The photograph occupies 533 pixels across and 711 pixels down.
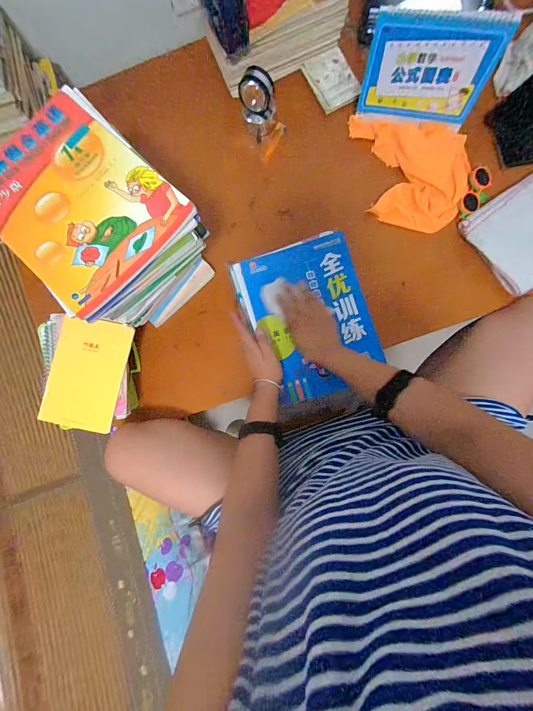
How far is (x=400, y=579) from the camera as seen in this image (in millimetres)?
193

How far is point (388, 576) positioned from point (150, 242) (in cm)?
43.0

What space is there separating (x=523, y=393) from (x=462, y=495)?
460 mm

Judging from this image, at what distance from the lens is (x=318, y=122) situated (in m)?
0.612

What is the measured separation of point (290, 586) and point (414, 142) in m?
0.750

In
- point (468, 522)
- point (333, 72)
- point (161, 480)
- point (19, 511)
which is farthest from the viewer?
point (19, 511)

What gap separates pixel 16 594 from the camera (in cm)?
84.0

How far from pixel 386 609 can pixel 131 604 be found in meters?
0.951

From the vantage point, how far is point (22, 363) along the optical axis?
3.405ft

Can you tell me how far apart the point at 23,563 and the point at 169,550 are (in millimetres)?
472

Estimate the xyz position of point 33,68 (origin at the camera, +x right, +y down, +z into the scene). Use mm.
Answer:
(-483, -594, 591)

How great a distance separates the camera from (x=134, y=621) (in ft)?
2.618

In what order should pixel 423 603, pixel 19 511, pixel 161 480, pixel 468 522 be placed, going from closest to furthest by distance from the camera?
pixel 423 603 < pixel 468 522 < pixel 161 480 < pixel 19 511

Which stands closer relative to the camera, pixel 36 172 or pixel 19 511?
pixel 36 172

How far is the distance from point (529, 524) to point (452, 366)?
50.0 centimetres

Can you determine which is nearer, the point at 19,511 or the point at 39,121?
the point at 39,121

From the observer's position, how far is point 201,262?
584 mm

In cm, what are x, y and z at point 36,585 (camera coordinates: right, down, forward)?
(-70.9, 70.8, 88.0)

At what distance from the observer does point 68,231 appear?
38.5 cm

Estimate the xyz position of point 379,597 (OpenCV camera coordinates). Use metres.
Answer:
(0.075, 0.161, 0.190)

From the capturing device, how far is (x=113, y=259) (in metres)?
0.379

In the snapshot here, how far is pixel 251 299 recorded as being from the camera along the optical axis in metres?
0.555

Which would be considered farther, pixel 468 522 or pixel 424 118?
pixel 424 118
